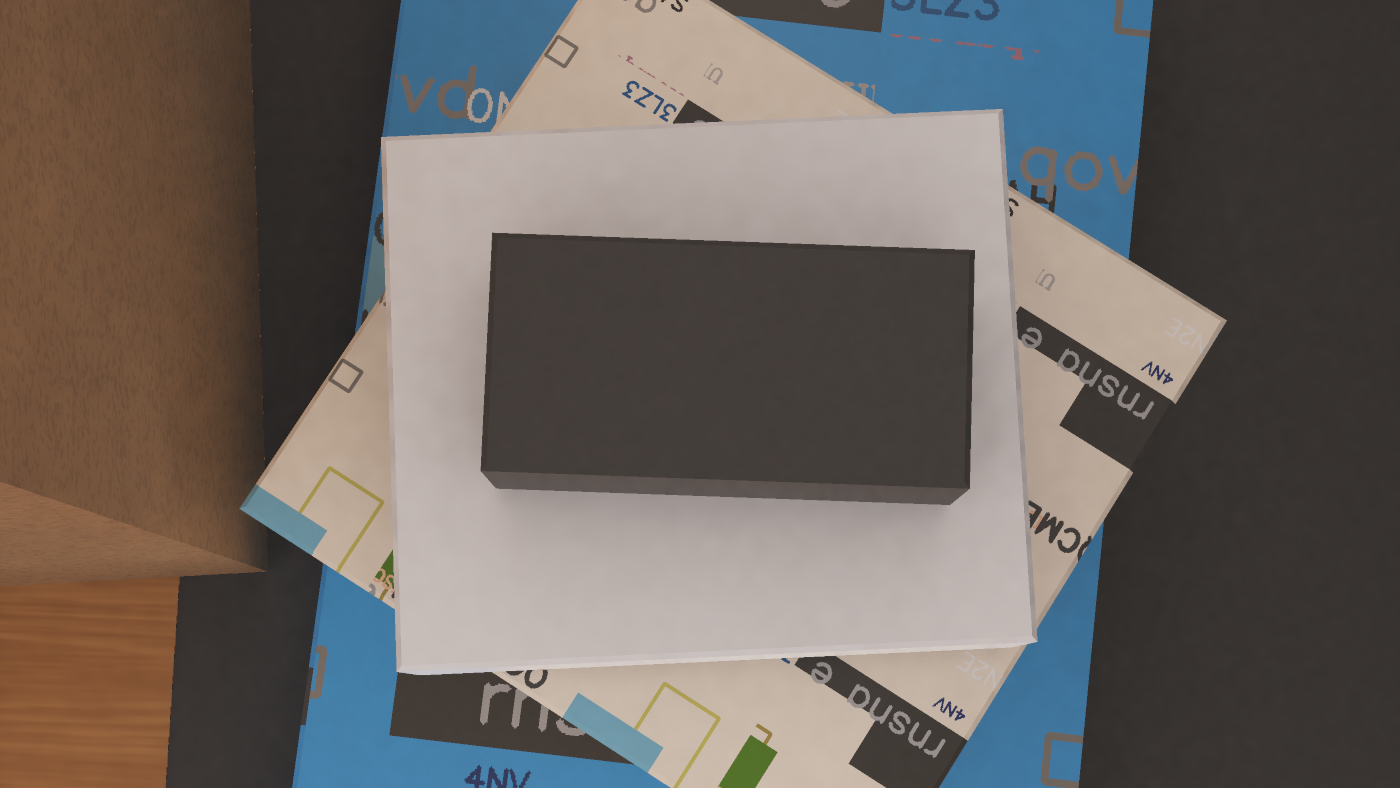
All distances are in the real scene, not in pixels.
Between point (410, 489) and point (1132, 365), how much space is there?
11.1cm

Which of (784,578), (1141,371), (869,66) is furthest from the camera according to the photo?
(869,66)

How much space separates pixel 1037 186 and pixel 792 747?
12.4 cm

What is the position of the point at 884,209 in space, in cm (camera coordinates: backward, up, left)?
(-33.3, 2.6, -2.6)

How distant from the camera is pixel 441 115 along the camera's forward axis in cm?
42.6

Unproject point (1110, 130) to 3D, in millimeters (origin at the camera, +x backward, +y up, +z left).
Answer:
(-426, 47, -73)

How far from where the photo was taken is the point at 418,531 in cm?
32.7

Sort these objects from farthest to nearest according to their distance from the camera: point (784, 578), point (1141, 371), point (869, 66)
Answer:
point (869, 66)
point (1141, 371)
point (784, 578)

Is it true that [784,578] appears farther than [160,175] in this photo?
No

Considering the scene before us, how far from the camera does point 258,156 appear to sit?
448 millimetres

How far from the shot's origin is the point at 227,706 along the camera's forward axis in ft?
1.426

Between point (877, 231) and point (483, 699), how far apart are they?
0.126 m

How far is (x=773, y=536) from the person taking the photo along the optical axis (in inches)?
12.88

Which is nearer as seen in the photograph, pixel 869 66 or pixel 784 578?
pixel 784 578

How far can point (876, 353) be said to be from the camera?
1.000 feet

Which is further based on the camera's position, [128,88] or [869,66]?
[869,66]

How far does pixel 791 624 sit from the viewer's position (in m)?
0.326

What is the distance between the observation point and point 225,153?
41.8cm

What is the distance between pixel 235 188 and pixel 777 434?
0.159 meters

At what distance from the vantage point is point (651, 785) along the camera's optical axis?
1.346ft

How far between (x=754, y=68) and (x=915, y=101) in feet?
0.221

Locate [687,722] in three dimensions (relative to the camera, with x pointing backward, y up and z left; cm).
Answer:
(-35.3, -4.9, 0.2)
